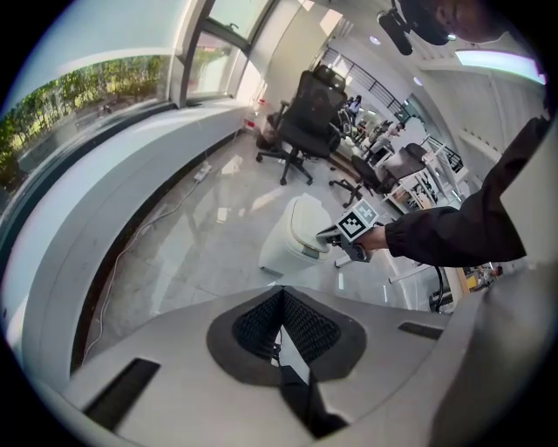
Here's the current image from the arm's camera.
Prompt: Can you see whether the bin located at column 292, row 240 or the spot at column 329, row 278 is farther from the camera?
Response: The spot at column 329, row 278 is the farther one.

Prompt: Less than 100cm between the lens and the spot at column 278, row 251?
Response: Yep

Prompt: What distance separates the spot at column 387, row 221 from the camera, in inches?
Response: Approximately 81.0in.

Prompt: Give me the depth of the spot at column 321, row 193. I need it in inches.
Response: Roughly 56.8in from the viewpoint.

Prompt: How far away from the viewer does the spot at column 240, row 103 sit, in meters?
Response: The camera is 1.128m from the spot at column 240, row 103.

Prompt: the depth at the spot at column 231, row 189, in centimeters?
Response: About 92.7cm.

